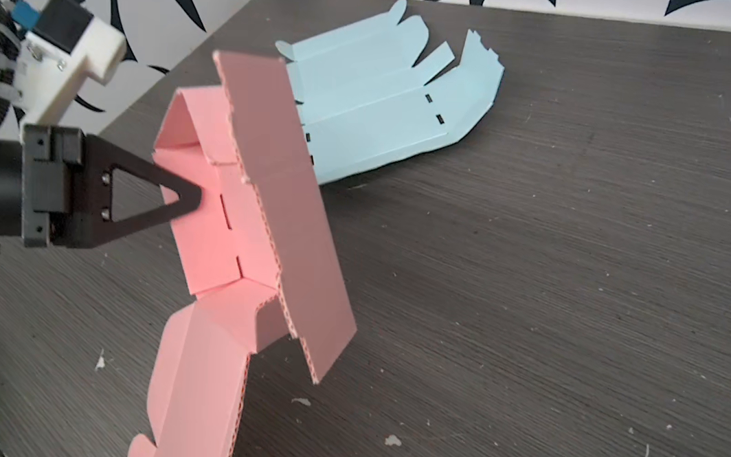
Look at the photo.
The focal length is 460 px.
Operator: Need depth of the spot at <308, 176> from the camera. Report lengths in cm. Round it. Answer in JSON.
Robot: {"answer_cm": 21}
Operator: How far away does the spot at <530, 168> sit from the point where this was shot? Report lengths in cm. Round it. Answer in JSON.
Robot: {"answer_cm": 44}
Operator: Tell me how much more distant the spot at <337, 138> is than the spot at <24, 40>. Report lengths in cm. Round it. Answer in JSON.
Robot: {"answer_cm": 25}
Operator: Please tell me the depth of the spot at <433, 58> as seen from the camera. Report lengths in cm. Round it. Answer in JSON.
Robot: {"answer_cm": 56}
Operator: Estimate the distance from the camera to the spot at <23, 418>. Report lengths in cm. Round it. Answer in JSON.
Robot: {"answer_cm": 39}
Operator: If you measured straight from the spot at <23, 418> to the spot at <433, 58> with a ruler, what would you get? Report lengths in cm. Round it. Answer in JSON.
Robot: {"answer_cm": 55}
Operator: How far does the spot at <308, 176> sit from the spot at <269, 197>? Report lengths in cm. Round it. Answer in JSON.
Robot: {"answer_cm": 3}
